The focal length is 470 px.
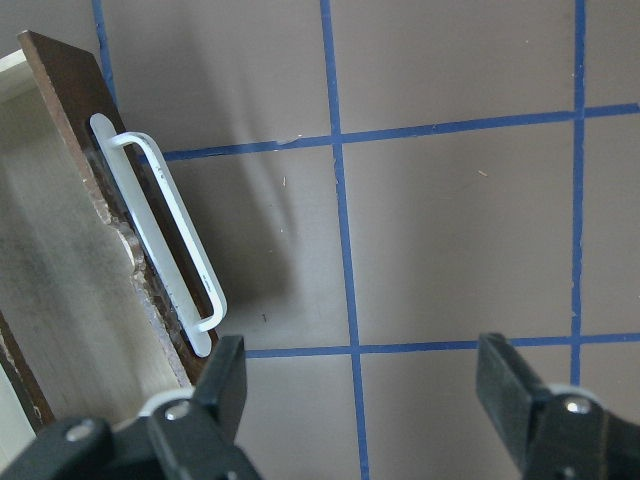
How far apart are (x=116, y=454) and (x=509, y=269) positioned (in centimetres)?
45.8

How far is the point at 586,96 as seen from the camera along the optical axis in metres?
0.447

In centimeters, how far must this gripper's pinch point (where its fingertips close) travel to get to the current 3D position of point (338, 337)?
37.8

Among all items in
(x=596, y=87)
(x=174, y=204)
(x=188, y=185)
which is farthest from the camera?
(x=188, y=185)

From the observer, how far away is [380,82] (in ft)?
1.530

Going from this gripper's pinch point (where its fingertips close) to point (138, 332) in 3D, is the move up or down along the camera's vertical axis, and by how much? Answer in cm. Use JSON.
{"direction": "down", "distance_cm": 4.6}

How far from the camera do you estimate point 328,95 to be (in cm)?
47.5

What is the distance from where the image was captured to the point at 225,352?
13.8 centimetres

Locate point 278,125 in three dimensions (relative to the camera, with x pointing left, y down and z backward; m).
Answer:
(0.052, -0.117, -0.487)

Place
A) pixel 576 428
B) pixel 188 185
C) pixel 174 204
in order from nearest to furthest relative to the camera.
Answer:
pixel 576 428
pixel 174 204
pixel 188 185

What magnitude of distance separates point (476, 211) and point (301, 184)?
0.184 meters

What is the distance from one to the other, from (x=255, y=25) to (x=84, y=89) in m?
0.188

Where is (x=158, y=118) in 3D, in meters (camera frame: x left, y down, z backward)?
(0.181, -0.128, -0.500)

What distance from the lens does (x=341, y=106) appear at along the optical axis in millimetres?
475

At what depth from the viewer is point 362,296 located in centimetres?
51.6

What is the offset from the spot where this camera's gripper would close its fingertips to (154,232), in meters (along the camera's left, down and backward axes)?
(0.149, -0.043, -0.211)

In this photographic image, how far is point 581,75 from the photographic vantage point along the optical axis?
0.444m

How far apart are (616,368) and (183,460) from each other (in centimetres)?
54.5

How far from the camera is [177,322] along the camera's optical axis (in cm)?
36.6

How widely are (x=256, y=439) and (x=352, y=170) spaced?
34.6 centimetres

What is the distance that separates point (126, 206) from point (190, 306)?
3.72 inches

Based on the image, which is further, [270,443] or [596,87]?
[270,443]

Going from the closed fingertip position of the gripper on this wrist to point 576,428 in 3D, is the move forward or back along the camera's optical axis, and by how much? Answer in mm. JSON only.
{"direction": "back", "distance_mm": 63}

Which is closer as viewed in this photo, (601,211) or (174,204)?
(174,204)

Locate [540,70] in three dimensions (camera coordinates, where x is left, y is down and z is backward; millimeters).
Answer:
(-203, -161, -447)

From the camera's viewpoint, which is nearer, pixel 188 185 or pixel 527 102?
pixel 527 102

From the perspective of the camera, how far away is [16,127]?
39.0 centimetres
